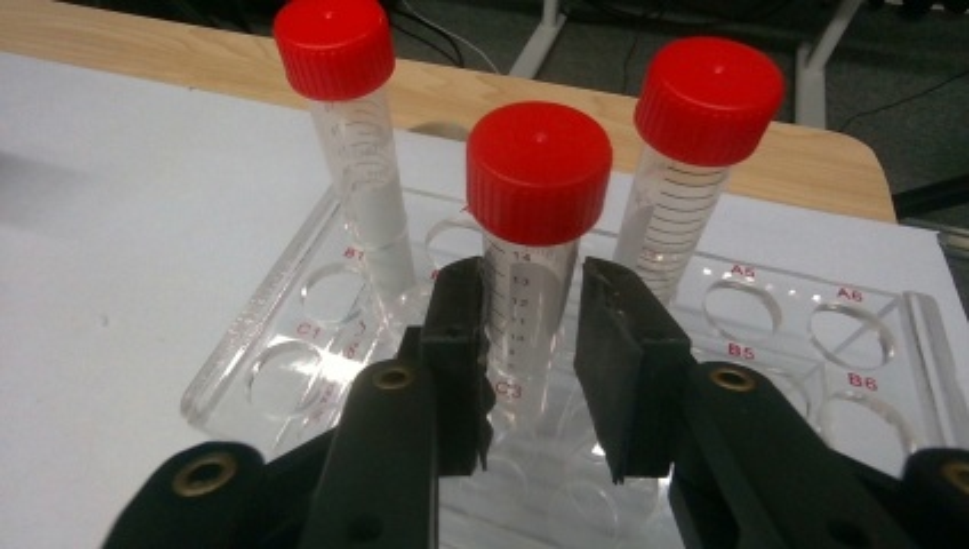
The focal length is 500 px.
Prompt: the red cap at (540, 149), width
Use inches.
Response: Somewhere near 0.7 inches.

Prompt: Tell me the distance between the camera and the red cap at (540, 149). Use inches.
Response: Somewhere near 2.6 inches.

